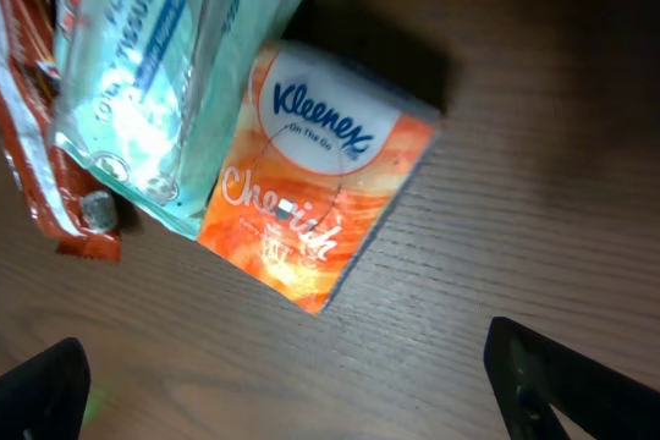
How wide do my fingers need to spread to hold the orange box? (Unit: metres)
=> About 0.047 m.
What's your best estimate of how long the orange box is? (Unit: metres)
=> About 0.071 m.
